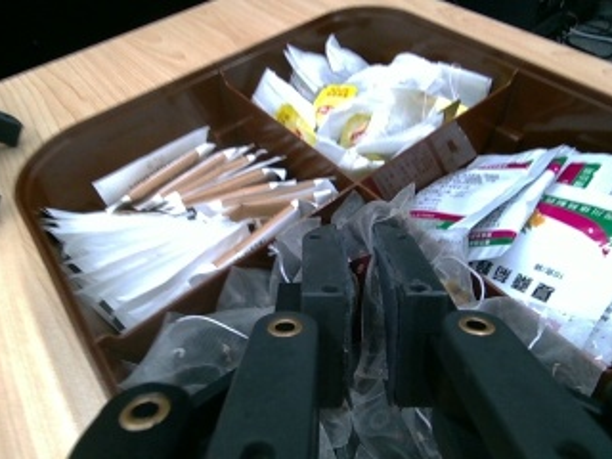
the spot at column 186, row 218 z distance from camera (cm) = 18.7
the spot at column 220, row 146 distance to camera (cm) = 26.9
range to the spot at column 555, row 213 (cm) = 18.1
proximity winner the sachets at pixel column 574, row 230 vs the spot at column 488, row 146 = sachets at pixel column 574, row 230
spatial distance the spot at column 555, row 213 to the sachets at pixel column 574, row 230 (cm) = 1.2
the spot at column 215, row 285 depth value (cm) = 16.6
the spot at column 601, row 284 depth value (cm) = 15.6
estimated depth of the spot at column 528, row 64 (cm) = 22.3
